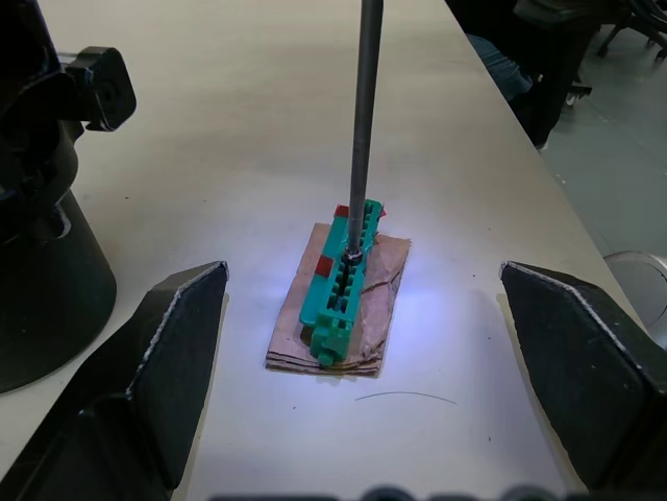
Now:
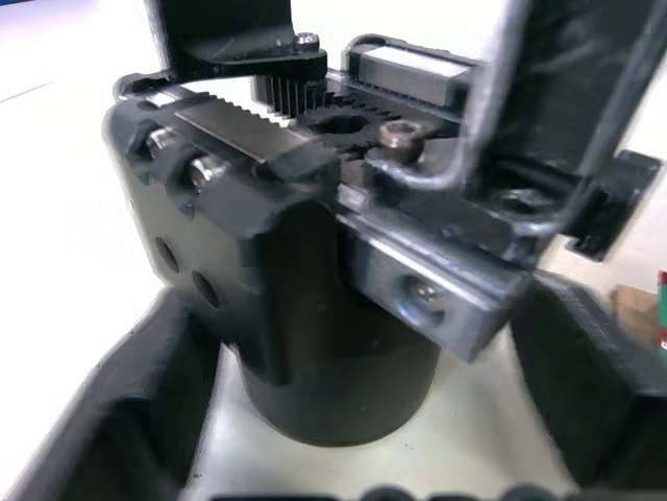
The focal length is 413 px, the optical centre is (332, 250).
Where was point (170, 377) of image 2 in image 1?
on the gripper
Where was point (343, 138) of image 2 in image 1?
out of view
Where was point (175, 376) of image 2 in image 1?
on the gripper
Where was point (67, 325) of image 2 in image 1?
out of view
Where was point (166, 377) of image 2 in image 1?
on the gripper
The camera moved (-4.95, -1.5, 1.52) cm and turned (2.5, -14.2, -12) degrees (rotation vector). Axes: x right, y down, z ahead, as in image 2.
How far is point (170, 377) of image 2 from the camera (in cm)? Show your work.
In image 1: it moves with the camera, so can't triangulate
Depth ≈ 6.3 cm
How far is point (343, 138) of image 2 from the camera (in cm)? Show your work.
In image 1: out of view, so can't triangulate
Depth ≈ 6.5 cm
